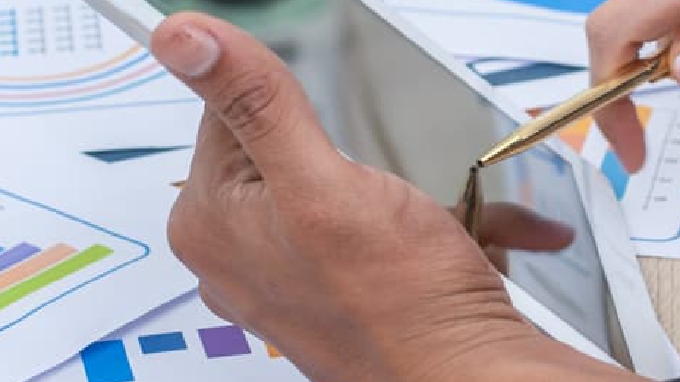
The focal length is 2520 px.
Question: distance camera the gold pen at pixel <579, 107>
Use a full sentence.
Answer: The estimated depth of the gold pen at pixel <579, 107> from the camera is 31.1 inches.

